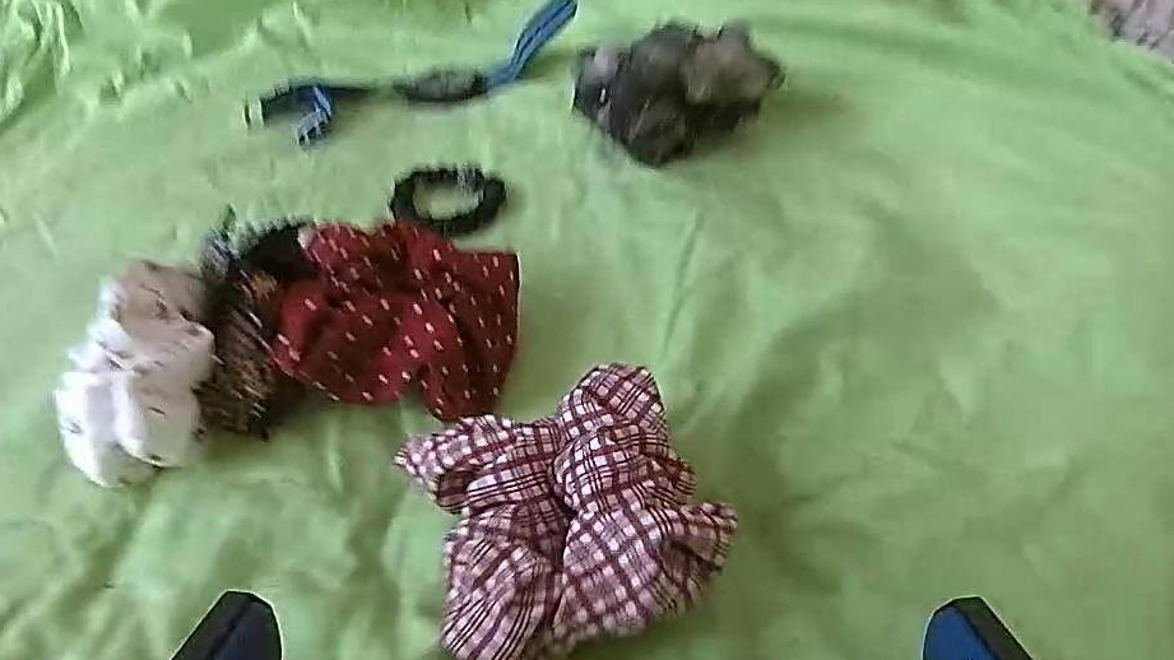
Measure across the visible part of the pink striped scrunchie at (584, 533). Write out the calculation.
Physical size ≈ 6.6 cm
Edge pixels: (446, 567), (691, 471)
Size in pixels = √((691 − 446)² + (567 − 471)²) = 263 px
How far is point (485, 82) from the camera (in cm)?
45.3
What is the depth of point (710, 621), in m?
0.187
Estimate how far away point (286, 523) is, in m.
0.223
